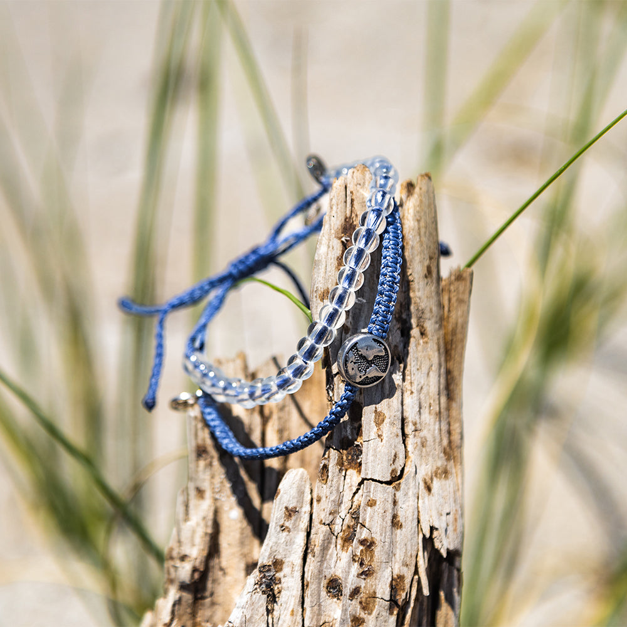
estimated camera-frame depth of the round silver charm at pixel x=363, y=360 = 189 mm.
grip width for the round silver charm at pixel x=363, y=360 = 12 mm.
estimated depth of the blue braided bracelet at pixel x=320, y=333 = 195 mm.
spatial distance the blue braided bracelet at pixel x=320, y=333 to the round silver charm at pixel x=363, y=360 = 13 mm.
